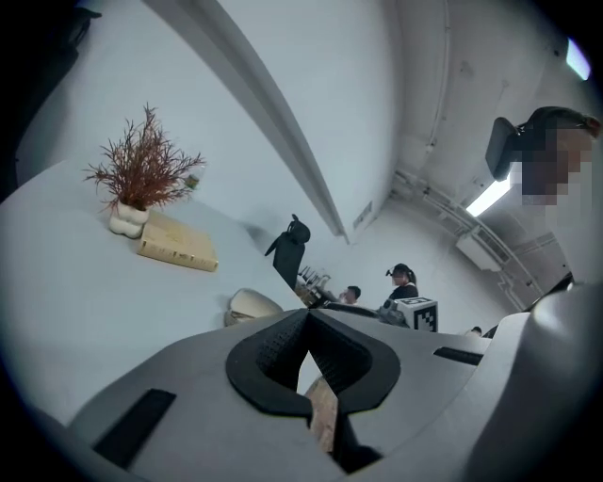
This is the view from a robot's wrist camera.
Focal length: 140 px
* **nearer to lens (the flat wooden box at (x=177, y=248) / the spot at (x=217, y=173)):** flat wooden box at (x=177, y=248)
* **sensor-to-spot at (x=365, y=210) distance (centimeters):** 236.6
* **the spot at (x=378, y=114) camera depth (centimeters):** 103.0
* **proximity winner the spot at (x=226, y=168) vs the case at (x=252, y=306):** case at (x=252, y=306)
* **the spot at (x=423, y=323) distance from lens (centimeters):** 17.5
* **the spot at (x=364, y=184) distance from lens (centimeters):** 174.1
* **distance from camera to the spot at (x=362, y=174) (centimeters):** 154.4
